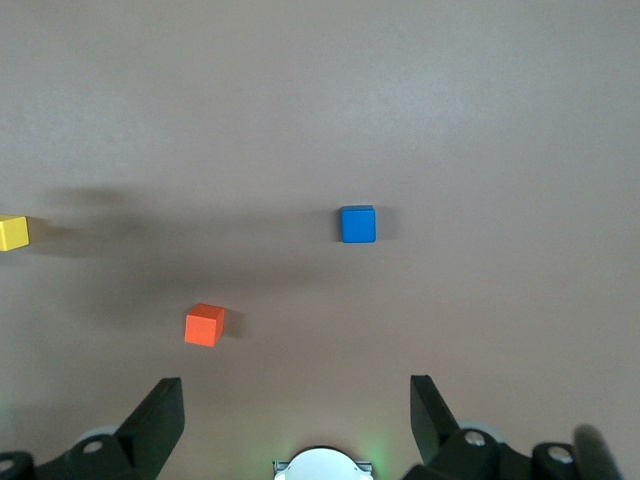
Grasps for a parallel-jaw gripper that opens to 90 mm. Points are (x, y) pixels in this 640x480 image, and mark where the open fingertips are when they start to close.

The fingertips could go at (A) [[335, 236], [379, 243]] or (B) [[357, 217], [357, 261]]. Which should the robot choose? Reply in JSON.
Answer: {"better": "A", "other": "finger_hits_object"}

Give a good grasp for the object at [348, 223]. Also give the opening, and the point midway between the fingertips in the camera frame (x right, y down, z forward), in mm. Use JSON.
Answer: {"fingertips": [[335, 224], [380, 222]], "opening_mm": 70, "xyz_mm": [55, -28, 599]}

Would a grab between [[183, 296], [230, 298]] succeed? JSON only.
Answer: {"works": false, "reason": "misses"}

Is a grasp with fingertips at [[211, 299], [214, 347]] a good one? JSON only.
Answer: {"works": true}

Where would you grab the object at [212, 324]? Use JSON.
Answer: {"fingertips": [[184, 316], [230, 323]]}

